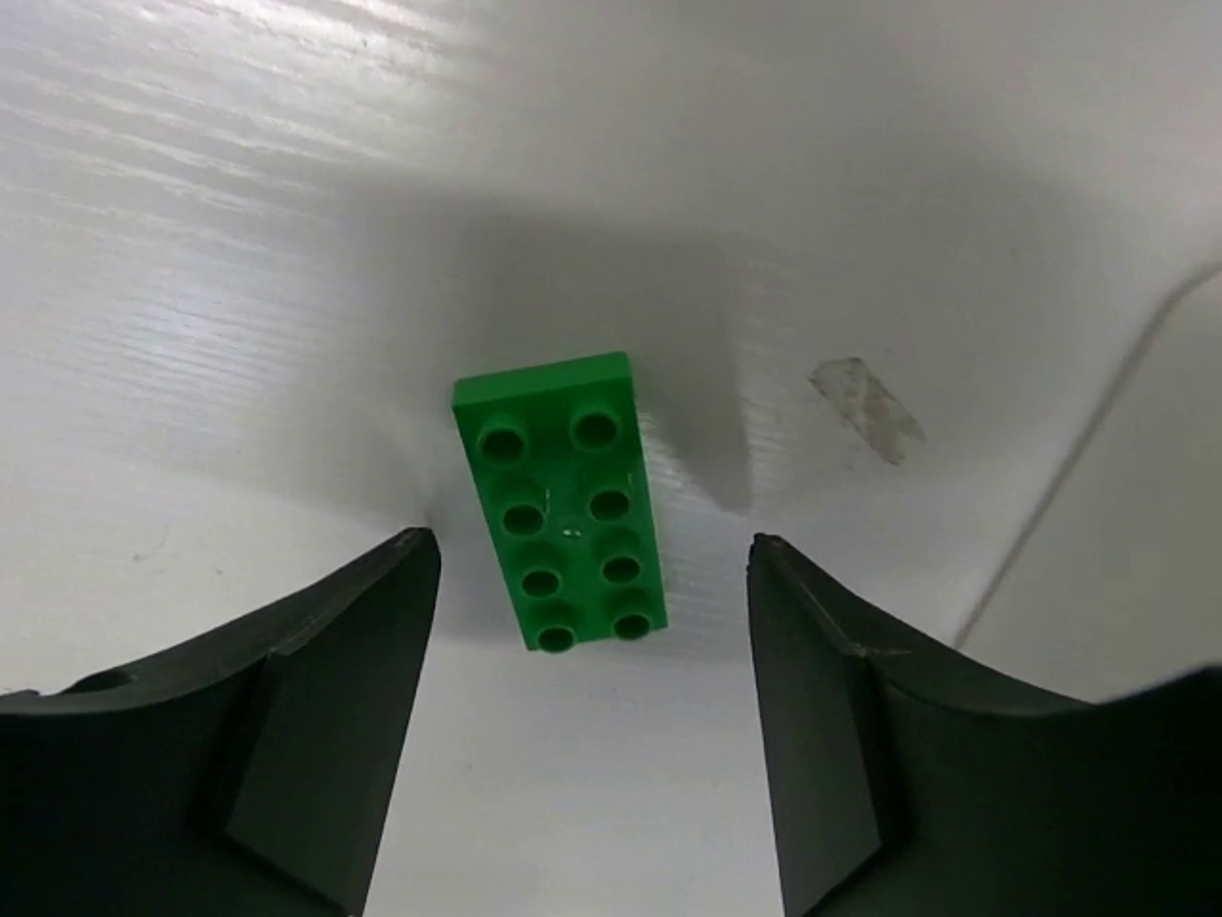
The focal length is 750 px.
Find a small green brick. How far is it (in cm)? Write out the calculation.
Pixel: (548, 430)
Endpoints: (487, 519), (645, 492)
Apparent span = √((645 - 487)² + (519 - 492)²) = 160 px
Actual span ≈ 3.0 cm
Distance = focal length × actual span / apparent span = 750 × 3.0 / 160 = 14.1 cm
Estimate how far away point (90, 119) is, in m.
0.107
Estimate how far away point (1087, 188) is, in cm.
12.5
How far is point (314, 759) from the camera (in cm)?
9.4
